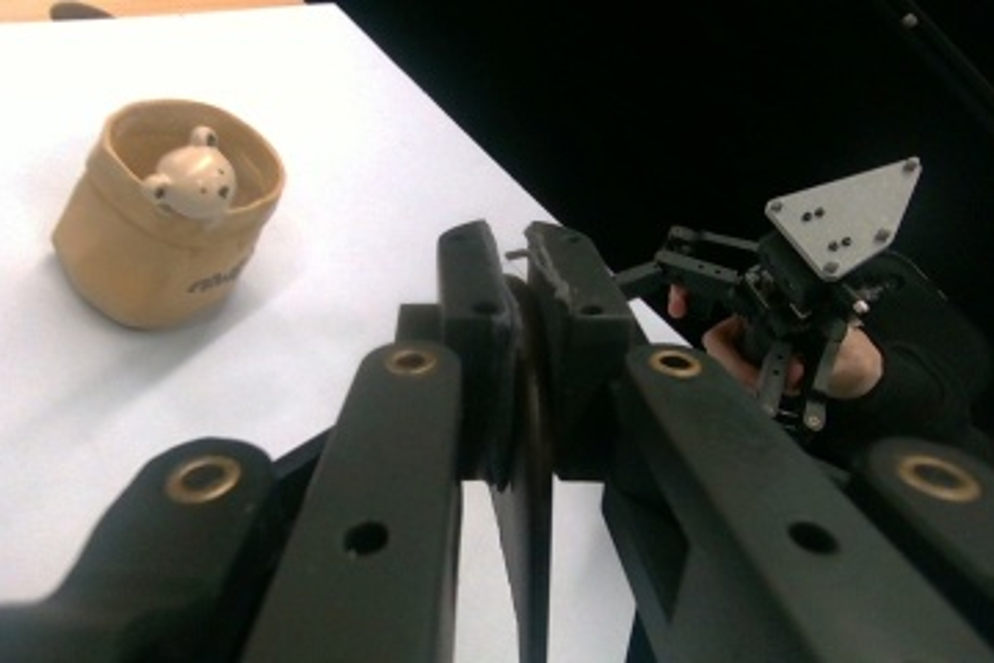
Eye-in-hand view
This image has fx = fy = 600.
What's the depth to the ceramic cup, in m? Answer in a sentence. The ceramic cup sits 0.249 m from the camera.
How far does the ceramic cup extend at its longest, in m? Answer in a sentence. The length of the ceramic cup is about 0.106 m.
